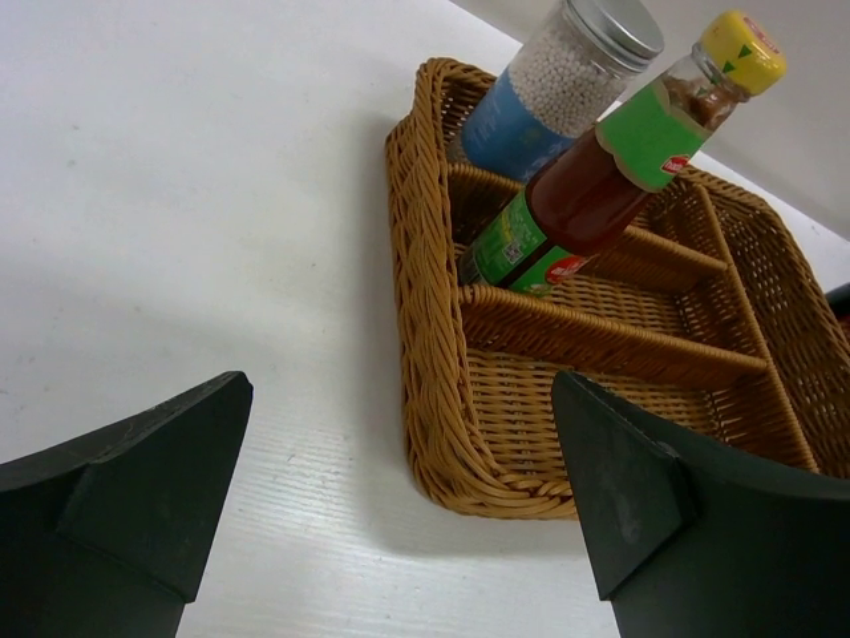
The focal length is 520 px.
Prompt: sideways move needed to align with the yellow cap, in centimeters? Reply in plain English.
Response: The left-right offset of the yellow cap with respect to the end effector is 12.3 cm to the right.

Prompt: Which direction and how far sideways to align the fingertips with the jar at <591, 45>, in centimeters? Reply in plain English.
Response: Compared with the fingertips, the jar at <591, 45> sits off to the side by 9.1 cm to the right.

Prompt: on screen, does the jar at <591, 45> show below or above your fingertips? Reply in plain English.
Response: In the image, the jar at <591, 45> is above the fingertips.

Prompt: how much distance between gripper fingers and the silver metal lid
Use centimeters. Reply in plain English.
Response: The separation between the fingertips and the silver metal lid measures 21.4 cm.

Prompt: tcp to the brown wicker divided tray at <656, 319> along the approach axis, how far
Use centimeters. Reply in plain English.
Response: The fingertips would come level with the brown wicker divided tray at <656, 319> after a forward move of 18.5 cm.

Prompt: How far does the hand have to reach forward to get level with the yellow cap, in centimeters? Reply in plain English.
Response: To be level with the yellow cap, the gripper must still advance 11.4 cm.

